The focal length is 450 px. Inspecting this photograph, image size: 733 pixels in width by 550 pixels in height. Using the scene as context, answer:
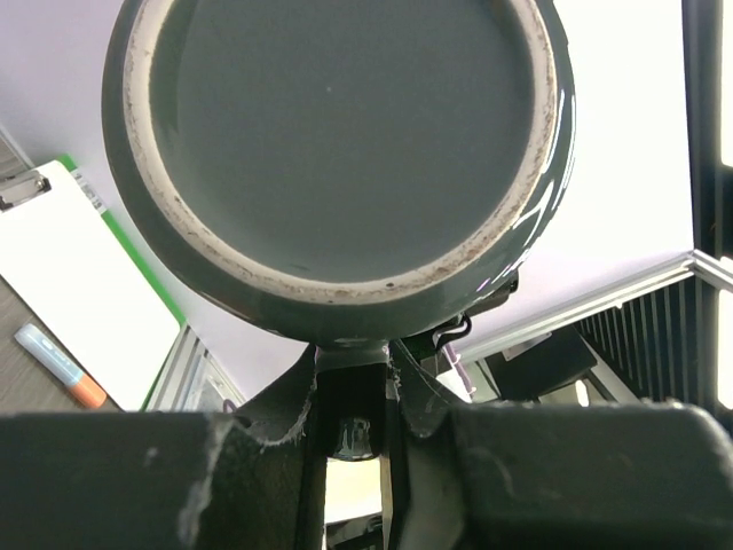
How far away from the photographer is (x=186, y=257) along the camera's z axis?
84 millimetres

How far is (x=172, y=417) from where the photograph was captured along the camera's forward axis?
3.4 cm

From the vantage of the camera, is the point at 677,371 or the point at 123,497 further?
the point at 677,371

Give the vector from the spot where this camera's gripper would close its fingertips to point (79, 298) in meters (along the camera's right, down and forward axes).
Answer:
(-0.357, 0.008, 0.408)

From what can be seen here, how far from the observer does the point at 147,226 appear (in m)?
0.084

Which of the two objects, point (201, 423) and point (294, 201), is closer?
point (201, 423)

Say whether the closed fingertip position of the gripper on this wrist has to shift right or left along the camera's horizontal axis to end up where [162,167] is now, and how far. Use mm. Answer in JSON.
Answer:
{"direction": "left", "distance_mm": 34}

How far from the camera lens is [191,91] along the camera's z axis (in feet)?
0.277

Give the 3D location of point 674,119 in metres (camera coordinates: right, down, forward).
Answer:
(0.485, -0.250, 0.703)

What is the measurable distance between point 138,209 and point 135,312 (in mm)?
647

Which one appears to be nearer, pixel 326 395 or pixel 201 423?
pixel 201 423

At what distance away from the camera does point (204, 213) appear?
3.27 inches

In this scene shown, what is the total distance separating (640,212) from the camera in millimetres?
777

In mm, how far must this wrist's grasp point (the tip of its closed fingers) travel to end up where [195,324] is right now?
735

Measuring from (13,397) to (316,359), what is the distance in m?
0.468

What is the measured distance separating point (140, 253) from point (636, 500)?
80.3 cm

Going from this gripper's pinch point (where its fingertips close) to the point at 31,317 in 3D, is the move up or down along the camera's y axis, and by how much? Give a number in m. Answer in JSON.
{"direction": "down", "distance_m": 0.026}

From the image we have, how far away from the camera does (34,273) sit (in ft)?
1.667

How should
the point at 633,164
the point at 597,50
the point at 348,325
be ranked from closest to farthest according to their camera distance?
the point at 348,325 → the point at 597,50 → the point at 633,164

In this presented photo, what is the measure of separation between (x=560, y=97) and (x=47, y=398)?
1.810ft

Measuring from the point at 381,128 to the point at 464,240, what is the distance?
0.085 ft

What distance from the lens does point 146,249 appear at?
732 mm

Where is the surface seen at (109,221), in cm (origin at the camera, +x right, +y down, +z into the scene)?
(-39.7, -8.6, 68.5)

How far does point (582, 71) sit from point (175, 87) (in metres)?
0.724

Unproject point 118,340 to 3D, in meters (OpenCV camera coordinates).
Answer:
(-0.332, 0.084, 0.594)

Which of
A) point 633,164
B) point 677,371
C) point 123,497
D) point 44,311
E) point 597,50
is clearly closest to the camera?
point 123,497

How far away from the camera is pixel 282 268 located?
82mm
